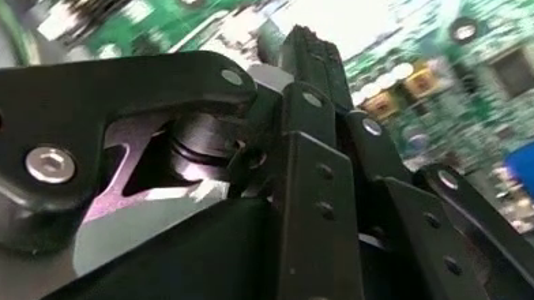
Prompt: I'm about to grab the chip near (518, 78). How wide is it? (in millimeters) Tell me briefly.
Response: The chip near (518, 78): about 14mm.

